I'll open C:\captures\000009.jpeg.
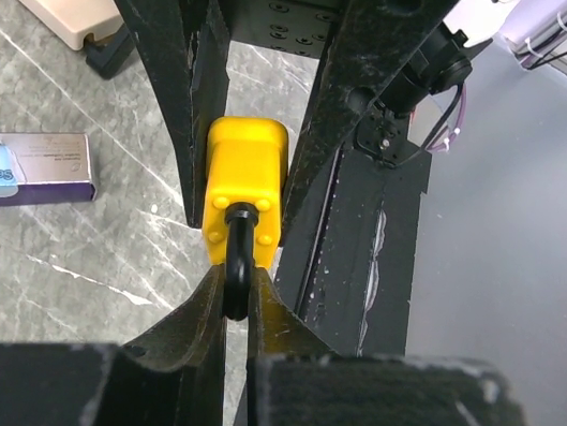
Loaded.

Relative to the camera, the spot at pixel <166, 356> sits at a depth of 7.1 centimetres.
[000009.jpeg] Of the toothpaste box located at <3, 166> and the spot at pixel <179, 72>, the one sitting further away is the toothpaste box located at <3, 166>.
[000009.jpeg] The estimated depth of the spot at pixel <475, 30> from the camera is 42.9 centimetres.
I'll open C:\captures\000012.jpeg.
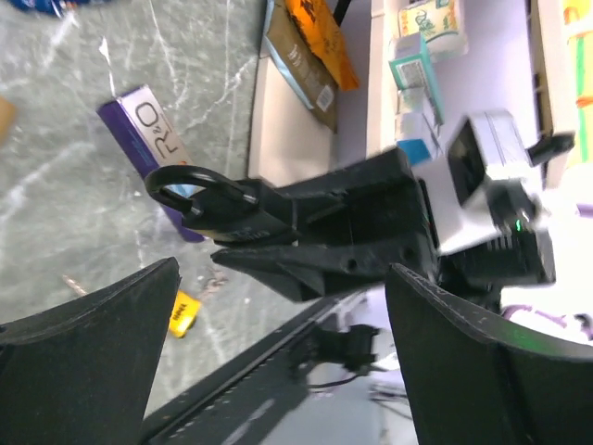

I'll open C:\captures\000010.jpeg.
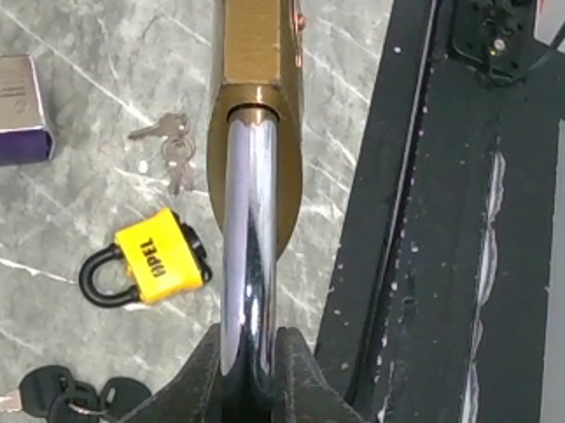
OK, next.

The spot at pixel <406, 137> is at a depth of 50.0 centimetres.
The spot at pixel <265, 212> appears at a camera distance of 10.6 centimetres.
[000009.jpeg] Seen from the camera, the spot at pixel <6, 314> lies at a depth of 31.2 centimetres.
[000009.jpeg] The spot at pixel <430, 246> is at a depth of 51.0 centimetres.
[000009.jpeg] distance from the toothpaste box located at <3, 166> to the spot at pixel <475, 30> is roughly 44.8 centimetres
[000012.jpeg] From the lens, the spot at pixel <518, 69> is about 73.2 centimetres away.
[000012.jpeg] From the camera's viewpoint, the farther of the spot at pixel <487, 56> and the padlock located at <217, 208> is the spot at pixel <487, 56>.
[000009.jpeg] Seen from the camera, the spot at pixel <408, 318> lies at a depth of 45.8 centimetres.
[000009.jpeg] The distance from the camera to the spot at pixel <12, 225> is 33.7 centimetres.
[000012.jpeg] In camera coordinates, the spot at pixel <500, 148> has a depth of 18.0 centimetres.
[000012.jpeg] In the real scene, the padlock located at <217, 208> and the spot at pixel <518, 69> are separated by 79.8 centimetres, point to point.
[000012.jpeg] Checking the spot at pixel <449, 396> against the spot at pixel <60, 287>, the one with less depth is the spot at pixel <449, 396>.
